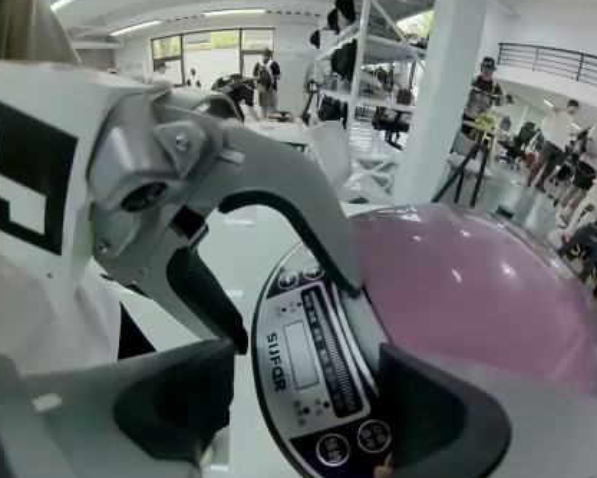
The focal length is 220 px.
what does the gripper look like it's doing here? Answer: It seems to be reaching for or handling a rounded appliance on a white surface.
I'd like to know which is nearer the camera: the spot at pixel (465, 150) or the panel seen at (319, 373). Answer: the panel seen at (319, 373)
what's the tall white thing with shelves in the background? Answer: a metal storage rack
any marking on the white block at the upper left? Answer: It has a bold black-and-white square pattern, like a fiducial marker.
